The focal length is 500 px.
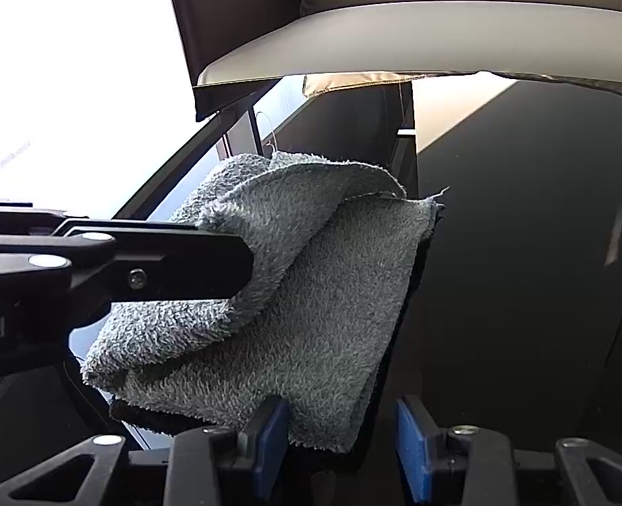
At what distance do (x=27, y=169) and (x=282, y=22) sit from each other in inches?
34.96

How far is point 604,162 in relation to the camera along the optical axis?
1.016ft

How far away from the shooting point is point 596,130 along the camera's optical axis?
0.351 meters

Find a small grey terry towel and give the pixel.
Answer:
(307, 303)

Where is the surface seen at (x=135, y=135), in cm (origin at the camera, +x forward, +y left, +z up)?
(191.0, 71.4, 48.3)

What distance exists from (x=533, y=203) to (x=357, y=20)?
0.809 m

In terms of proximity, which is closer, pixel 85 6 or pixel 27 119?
pixel 27 119

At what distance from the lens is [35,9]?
4.463 feet

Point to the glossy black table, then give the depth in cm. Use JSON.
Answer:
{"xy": [617, 303], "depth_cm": 20.7}

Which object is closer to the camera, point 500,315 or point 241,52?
point 500,315

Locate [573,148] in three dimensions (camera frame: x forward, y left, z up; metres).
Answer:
(0.331, -0.193, 0.081)

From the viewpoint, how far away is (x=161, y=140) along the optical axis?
6.488 ft

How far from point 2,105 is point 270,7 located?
854 mm

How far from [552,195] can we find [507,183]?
0.032 metres

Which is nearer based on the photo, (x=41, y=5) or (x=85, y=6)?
(x=41, y=5)

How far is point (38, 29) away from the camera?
4.563ft

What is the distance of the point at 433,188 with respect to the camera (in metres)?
0.309

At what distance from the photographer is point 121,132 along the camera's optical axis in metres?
1.832

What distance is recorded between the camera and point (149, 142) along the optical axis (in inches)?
76.81
